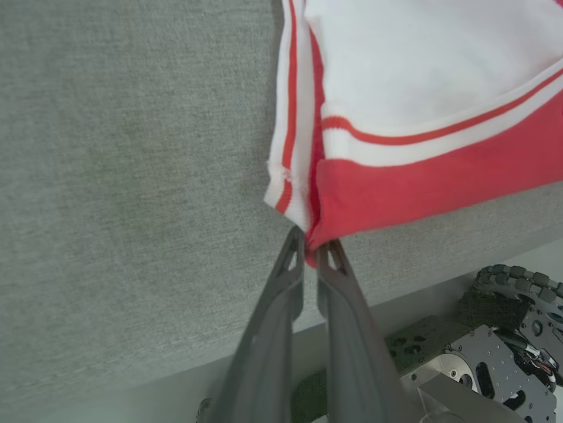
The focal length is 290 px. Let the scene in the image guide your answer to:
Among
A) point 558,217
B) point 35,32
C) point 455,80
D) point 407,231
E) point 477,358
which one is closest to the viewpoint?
point 35,32

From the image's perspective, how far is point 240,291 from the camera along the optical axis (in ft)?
0.421

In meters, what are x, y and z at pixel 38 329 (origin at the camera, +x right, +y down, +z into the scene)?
(-0.089, 0.043, 0.110)

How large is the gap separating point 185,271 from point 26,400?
78mm

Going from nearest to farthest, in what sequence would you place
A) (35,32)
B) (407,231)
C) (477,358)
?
(35,32), (407,231), (477,358)

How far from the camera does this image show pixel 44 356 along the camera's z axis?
11.3 centimetres

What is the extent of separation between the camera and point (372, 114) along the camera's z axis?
0.381 feet

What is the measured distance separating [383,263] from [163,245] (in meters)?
0.104

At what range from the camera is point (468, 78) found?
122 mm

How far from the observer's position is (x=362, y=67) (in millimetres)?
114

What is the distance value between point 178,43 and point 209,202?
5.9 cm

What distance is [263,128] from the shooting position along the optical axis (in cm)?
11.4

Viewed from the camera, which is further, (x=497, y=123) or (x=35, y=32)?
(x=497, y=123)

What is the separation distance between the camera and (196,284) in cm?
12.2

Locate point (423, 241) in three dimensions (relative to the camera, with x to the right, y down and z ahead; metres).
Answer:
(0.077, 0.016, 0.149)

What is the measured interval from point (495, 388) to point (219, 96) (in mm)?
477

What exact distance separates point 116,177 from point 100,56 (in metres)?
0.041

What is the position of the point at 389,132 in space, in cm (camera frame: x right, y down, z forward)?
(4.6, -3.4, 11.8)

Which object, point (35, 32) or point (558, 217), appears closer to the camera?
point (35, 32)

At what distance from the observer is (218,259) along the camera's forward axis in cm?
12.2

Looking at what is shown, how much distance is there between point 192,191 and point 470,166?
0.419ft

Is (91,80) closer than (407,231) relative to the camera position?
Yes

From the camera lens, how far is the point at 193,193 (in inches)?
4.46
